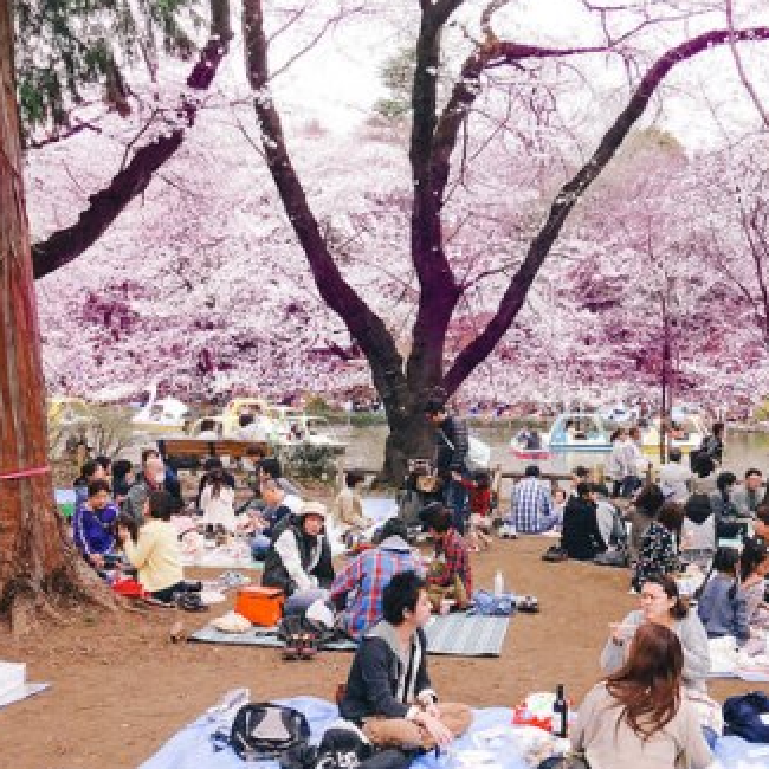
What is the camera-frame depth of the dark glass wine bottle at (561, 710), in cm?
550.8
